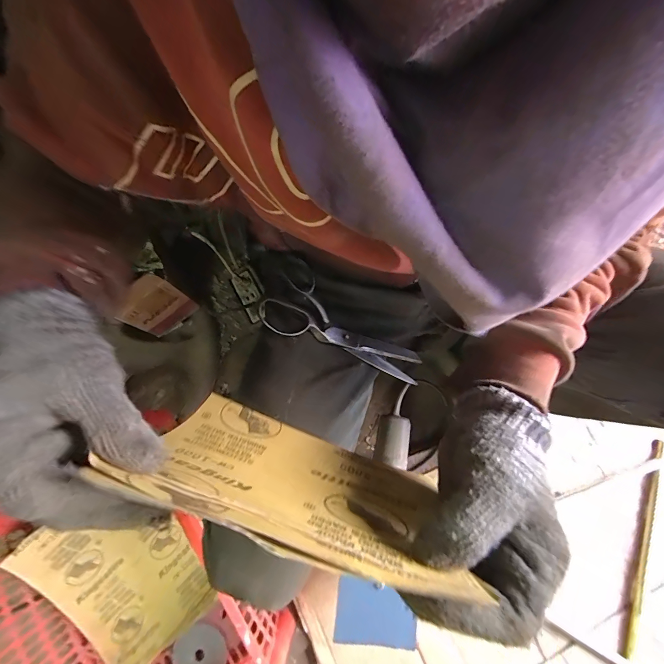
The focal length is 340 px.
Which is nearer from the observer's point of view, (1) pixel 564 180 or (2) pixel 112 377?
(1) pixel 564 180

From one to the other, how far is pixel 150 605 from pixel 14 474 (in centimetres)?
54.5

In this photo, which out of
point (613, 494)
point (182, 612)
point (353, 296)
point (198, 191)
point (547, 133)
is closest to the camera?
point (547, 133)

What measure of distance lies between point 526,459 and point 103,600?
0.69 m

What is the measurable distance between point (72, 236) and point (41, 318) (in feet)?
0.22

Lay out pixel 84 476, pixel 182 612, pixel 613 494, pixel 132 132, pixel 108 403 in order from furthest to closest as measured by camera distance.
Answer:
pixel 613 494, pixel 182 612, pixel 132 132, pixel 108 403, pixel 84 476

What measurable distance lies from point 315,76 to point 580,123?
77 millimetres

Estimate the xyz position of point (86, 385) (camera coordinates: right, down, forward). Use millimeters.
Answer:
(-144, 31, 197)

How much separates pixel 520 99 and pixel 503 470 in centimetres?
18.3

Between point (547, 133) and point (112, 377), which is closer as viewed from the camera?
point (547, 133)

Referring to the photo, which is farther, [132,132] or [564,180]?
[132,132]

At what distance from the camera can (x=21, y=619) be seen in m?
0.49

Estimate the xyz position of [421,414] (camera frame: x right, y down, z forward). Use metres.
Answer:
(0.173, 0.160, 0.653)

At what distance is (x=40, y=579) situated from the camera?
1.733 ft

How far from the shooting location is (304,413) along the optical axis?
35.7 centimetres

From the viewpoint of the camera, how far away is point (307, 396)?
366 millimetres

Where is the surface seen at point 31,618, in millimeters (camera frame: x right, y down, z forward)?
(-446, 425, 498)

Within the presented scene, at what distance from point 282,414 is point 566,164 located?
0.31 metres

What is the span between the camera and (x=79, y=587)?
541 mm

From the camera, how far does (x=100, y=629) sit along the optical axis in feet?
1.75

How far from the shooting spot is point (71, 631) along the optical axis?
20.73 inches

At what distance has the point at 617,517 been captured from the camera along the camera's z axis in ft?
1.92

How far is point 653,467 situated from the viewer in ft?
1.88
